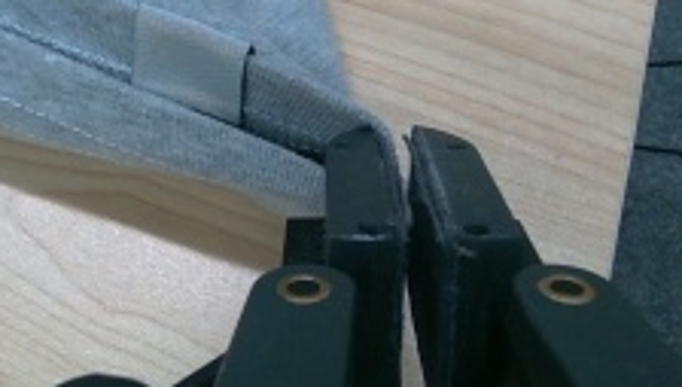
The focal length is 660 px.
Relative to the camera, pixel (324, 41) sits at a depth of 15.6 centimetres.
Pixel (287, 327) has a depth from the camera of 6.6 centimetres.
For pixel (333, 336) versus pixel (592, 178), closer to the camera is pixel (333, 336).
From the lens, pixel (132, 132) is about 13.0 centimetres away.
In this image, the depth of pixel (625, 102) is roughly 15.4 centimetres.
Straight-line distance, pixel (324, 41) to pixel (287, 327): 10.3 centimetres.
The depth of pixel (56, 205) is 14.0 centimetres.
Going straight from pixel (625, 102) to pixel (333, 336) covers 11.7 centimetres.
